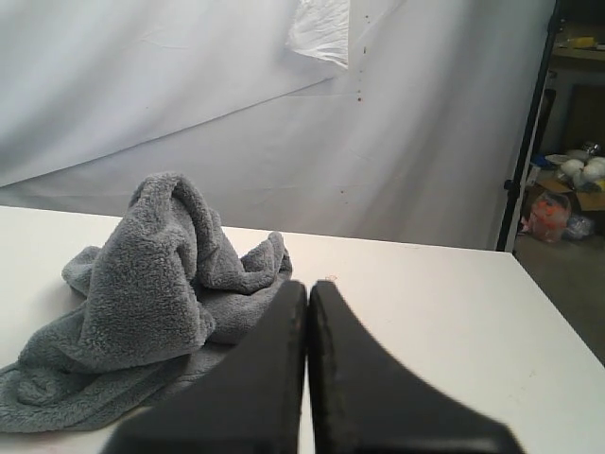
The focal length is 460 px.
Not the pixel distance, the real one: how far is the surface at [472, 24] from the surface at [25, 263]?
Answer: About 108.1 cm
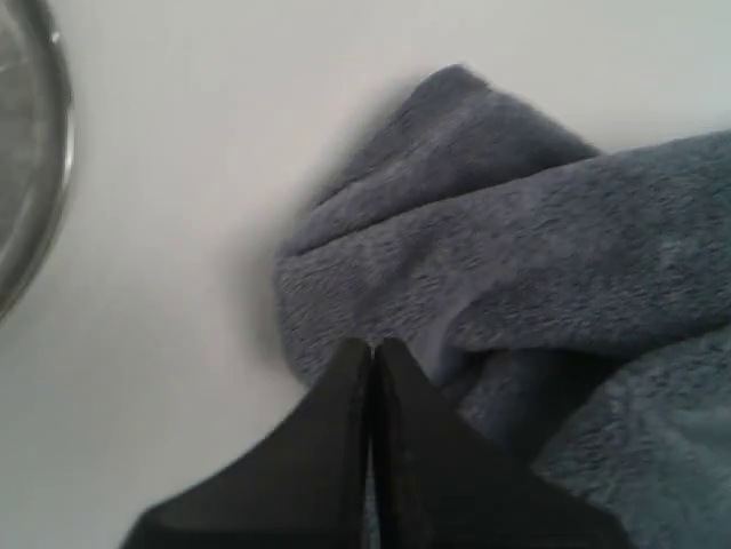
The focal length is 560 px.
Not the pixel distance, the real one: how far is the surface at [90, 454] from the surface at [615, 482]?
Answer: About 22.2 cm
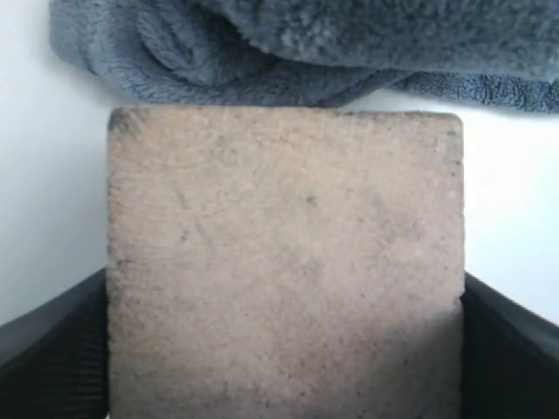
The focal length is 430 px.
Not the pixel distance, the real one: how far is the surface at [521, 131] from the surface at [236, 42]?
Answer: About 12.2 cm
